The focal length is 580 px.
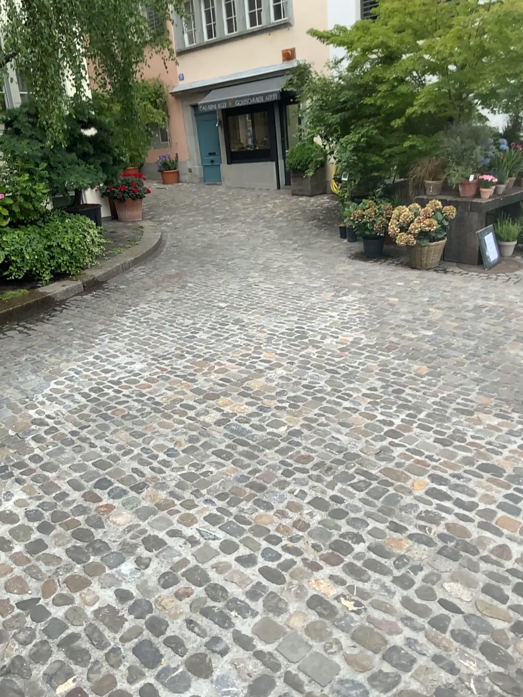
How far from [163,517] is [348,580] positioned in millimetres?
877

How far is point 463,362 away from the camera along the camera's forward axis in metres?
4.15

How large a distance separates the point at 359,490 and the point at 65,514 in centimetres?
136

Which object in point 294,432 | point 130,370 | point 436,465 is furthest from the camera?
point 130,370

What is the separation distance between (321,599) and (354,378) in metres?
2.06

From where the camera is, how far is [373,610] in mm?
2025

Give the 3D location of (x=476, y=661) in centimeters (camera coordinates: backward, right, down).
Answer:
(-181, 68, 100)

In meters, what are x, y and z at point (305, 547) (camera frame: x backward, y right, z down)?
(-2.35, 0.18, 0.84)

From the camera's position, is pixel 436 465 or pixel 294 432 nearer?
pixel 436 465

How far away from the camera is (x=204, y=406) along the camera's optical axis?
369 cm

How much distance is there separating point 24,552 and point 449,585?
169cm

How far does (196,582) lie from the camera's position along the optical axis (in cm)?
219

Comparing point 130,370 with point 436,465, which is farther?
point 130,370

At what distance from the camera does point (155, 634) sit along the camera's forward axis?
6.44 ft

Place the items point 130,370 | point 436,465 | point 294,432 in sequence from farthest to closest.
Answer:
point 130,370, point 294,432, point 436,465

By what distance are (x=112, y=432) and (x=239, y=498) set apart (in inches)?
41.3

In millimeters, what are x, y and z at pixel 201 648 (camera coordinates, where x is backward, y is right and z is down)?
(-1901, -193, 1009)

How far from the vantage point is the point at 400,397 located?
365 cm

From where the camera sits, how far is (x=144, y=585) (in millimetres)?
2182

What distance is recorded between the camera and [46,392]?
402 cm

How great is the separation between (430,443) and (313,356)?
1.48m

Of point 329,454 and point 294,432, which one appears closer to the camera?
point 329,454

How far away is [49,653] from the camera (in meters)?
1.90
